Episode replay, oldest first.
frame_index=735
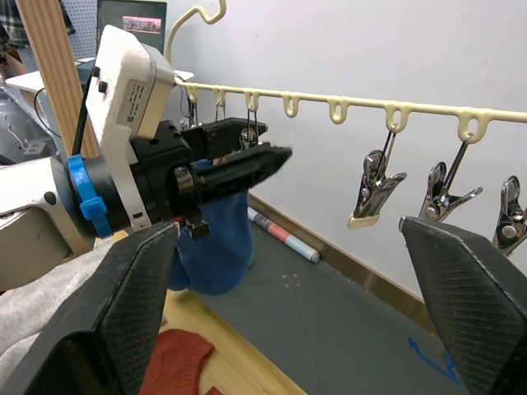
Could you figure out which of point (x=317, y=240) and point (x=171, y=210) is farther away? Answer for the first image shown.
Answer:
For point (x=317, y=240) versus point (x=171, y=210), the deeper object is point (x=317, y=240).
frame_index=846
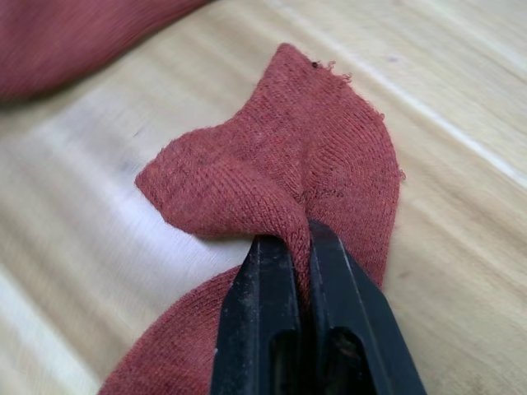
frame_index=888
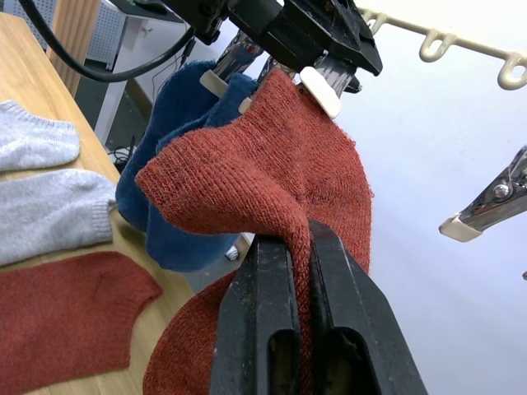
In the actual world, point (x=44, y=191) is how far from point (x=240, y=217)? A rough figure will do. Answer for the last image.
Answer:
A string stretched from point (x=44, y=191) to point (x=240, y=217) would measure 11 in.
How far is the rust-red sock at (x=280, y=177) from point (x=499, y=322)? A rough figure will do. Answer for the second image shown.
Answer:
The distance from the rust-red sock at (x=280, y=177) to point (x=499, y=322) is 3 in.
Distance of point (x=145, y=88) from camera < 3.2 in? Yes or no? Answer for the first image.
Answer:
no
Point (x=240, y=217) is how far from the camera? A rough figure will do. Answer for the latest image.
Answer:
Point (x=240, y=217) is at a depth of 3 in.
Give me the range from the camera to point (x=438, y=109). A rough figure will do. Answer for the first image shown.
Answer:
Point (x=438, y=109) is at a depth of 6 in.
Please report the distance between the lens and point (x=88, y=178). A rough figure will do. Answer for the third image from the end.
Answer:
Looking through the camera, point (x=88, y=178) is about 7 in away.
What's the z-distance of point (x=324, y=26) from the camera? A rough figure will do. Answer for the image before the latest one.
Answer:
The distance from the camera to point (x=324, y=26) comes out to 5 in.
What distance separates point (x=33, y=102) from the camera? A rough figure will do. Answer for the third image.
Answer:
The camera is separated from point (x=33, y=102) by 14 in.
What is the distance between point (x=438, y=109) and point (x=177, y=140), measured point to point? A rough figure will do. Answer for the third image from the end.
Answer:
The Euclidean distance from point (x=438, y=109) to point (x=177, y=140) measures 6 in.
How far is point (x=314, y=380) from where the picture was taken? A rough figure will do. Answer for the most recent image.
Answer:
The picture puts point (x=314, y=380) at a depth of 3 in.
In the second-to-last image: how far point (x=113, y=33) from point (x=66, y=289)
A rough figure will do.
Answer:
Measured in 3D, the distance from point (x=113, y=33) to point (x=66, y=289) is 4 in.
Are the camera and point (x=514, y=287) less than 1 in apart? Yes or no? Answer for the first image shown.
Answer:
no
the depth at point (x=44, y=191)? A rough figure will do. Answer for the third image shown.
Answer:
The z-distance from the camera to point (x=44, y=191) is 11 in.
